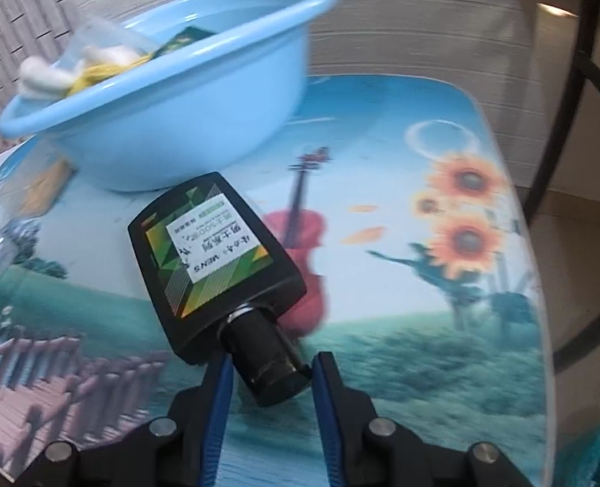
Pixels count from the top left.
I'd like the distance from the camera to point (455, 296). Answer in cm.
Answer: Point (455, 296) has a depth from the camera of 14.4 centimetres.
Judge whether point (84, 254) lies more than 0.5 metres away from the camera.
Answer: No
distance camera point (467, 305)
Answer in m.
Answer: Point (467, 305) sits 0.140 metres from the camera.
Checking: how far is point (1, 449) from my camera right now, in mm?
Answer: From the lens, point (1, 449) is about 114 millimetres away.
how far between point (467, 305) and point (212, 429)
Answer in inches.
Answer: The distance of point (467, 305) from point (212, 429) is about 4.6 inches.
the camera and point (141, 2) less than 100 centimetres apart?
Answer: Yes
